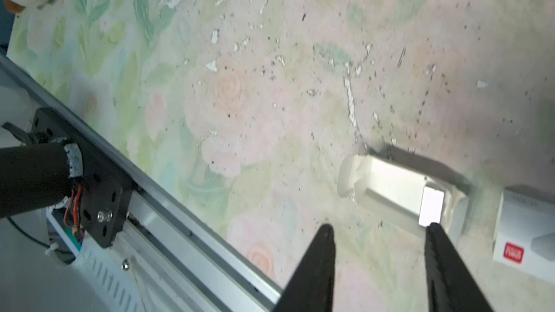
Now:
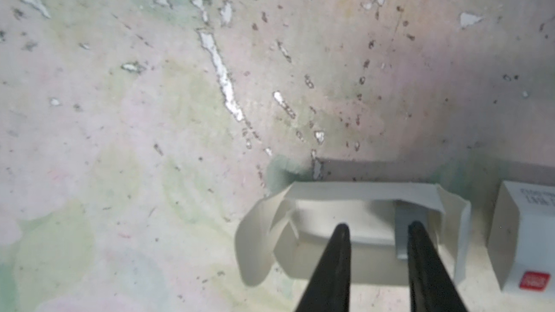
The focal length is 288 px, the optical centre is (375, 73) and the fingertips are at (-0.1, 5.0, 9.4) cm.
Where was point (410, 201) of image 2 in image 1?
[435, 184]
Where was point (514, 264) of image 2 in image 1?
[499, 235]
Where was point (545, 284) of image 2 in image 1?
[521, 257]
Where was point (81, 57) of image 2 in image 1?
[291, 85]
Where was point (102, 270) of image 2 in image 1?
[268, 202]
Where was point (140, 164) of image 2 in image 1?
[302, 143]
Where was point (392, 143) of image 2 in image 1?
[434, 152]
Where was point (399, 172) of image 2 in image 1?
[436, 170]
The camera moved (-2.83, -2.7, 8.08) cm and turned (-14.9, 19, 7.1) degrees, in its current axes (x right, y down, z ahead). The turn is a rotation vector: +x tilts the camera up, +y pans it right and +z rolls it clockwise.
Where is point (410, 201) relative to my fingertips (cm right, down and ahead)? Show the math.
In image 1: (435, 184)
Lens distortion: small
Corrected for the turn = (435, 184) rotated by (14.9, -19, -7.1) degrees = (345, 101)
Parallax in y = 101 - 201 = -100 px
Pixels from centre = 101 - 73 = 28 px
Depth = (focal length * move down - pixels from centre * move ahead) / parallax = (288 * (-2.7) - 28 * 8.08) / (-100) = (-777.6 - 226.24) / (-100) = -1003.84 / (-100) = 10.0 cm
Right of the camera ≈ 1.2 cm
Down from the camera ≈ 4.1 cm
From the fingertips = (right, down, depth) - fingertips = (1.2, 4.1, 10.0) - (-0.1, 5.0, 9.4) = (1.3, -0.9, 0.6) cm
Between the fingers? maybe
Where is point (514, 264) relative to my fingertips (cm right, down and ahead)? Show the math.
In image 1: (499, 235)
Lens distortion: small
Corrected for the turn = (499, 235) rotated by (14.9, -19, -7.1) degrees = (402, 130)
Parallax in y = 130 - 264 = -134 px
Pixels from centre = 130 - 73 = 57 px
Depth = (focal length * move down - pixels from centre * move ahead) / parallax = (288 * (-2.7) - 57 * 8.08) / (-134) = (-777.6 - 460.56) / (-134) = -1238.16 / (-134) = 9.2 cm
Right of the camera ≈ 4.5 cm
Down from the camera ≈ 5.7 cm
From the fingertips = (right, down, depth) - fingertips = (4.5, 5.7, 9.2) - (-0.1, 5.0, 9.4) = (4.6, 0.7, -0.2) cm
Between the fingers? maybe
